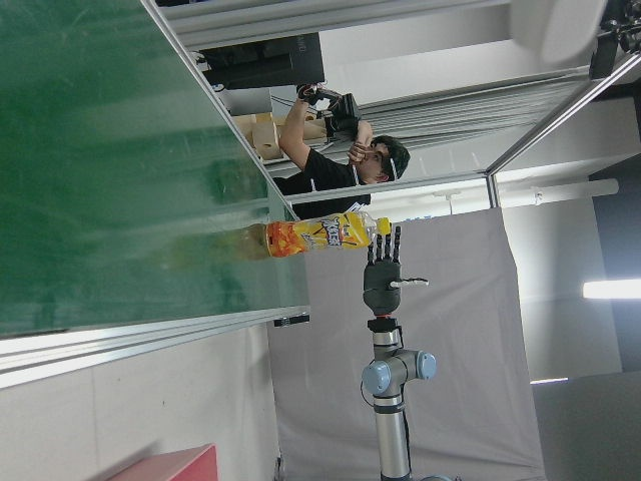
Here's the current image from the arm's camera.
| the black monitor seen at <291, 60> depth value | 118.1 cm |
